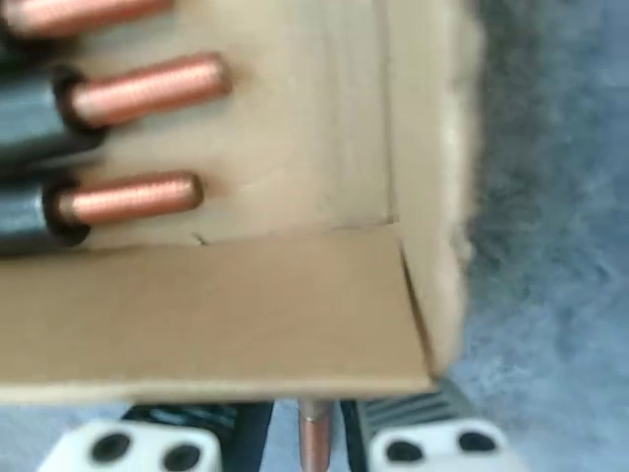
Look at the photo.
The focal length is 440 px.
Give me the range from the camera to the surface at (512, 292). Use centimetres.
11.3 centimetres

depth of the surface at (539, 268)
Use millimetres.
110 millimetres

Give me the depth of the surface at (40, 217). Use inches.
4.4 inches

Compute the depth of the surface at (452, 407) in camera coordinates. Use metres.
0.083 metres

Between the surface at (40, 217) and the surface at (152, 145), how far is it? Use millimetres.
34 millimetres

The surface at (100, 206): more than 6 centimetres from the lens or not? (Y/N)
Y

